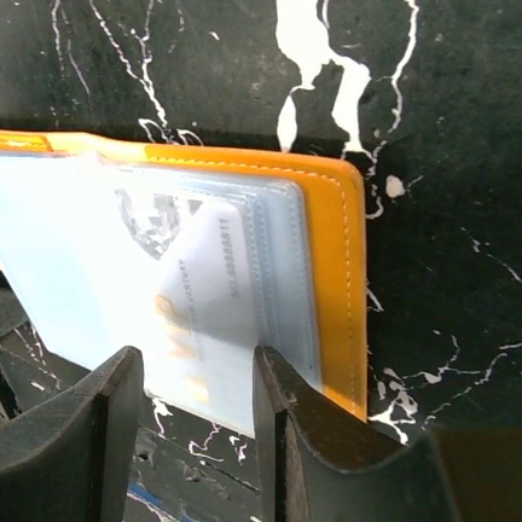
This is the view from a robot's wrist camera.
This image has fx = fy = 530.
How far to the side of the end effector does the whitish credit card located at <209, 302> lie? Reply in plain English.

0.5 centimetres to the right to line up with the whitish credit card located at <209, 302>.

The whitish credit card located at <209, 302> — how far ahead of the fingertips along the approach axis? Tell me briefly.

1.3 centimetres along the approach axis.

